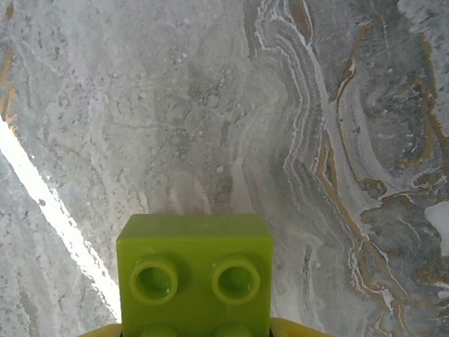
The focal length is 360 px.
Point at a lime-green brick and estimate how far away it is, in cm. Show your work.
Position in the image: (194, 271)
Opposite edges: (122, 318), (268, 318)
Apparent span = 268 - 122 = 146 px
Actual span ≈ 3.1 cm
Distance = focal length · actual span / apparent span = 360 · 3.1 / 146 = 7.6 cm
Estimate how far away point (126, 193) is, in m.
0.134
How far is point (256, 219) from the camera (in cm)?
8.9
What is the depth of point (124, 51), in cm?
12.2
